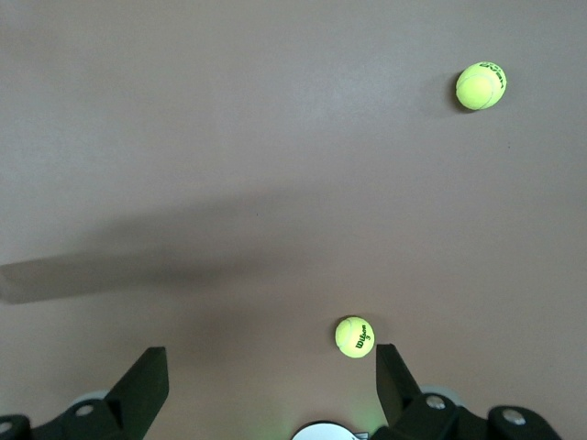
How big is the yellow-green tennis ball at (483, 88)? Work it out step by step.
Actual span: about 6.5 cm
Edges: (465, 70), (496, 101)
Span in the image = sqrt((496 - 465)^2 + (101 - 70)^2) = 44 px
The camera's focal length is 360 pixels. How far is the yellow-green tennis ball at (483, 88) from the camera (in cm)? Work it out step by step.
Distance = focal length * actual span / span in the image = 360 * 6.5 / 44 = 53.2 cm
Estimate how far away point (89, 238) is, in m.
0.631
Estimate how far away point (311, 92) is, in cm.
56.8
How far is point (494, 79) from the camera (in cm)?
50.1
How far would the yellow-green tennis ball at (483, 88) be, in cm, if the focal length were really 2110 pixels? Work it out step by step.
Distance = focal length * actual span / span in the image = 2110 * 6.5 / 44 = 311.7 cm
